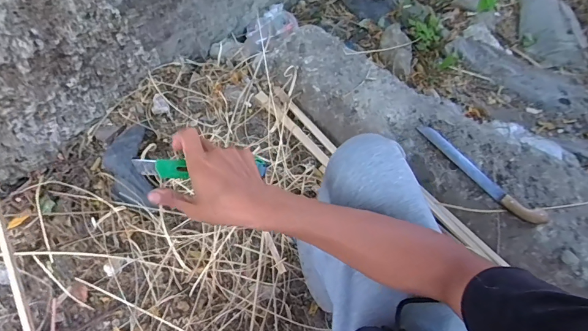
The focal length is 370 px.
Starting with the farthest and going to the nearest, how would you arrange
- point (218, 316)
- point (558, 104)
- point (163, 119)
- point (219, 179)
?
point (558, 104) > point (163, 119) > point (218, 316) > point (219, 179)

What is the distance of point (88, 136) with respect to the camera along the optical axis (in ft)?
2.840

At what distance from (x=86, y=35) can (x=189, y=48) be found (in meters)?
0.293

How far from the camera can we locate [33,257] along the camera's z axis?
0.765m

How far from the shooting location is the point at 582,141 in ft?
3.580

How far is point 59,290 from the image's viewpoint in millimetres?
779

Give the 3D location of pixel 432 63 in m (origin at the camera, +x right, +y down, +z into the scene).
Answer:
(0.459, -0.338, 1.230)

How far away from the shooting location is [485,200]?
0.819 m

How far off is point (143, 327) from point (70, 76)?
538mm

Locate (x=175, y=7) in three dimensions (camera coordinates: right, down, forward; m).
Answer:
(-0.277, -0.369, 0.867)

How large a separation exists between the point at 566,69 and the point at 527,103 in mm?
311

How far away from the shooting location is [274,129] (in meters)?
0.904

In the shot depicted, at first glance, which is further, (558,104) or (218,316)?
(558,104)

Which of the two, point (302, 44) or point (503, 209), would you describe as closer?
point (503, 209)

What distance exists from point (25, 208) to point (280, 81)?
63.3 centimetres

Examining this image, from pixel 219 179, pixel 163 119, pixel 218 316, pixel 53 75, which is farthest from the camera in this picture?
pixel 163 119

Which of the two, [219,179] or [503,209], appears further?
[503,209]

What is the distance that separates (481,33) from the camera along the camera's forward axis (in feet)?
4.617

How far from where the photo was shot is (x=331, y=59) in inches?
37.06

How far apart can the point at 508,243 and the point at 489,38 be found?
90.8cm

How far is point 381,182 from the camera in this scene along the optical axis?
0.468 meters

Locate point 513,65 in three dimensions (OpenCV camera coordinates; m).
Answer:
(0.762, -0.348, 1.290)

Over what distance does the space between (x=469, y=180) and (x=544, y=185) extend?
0.172m
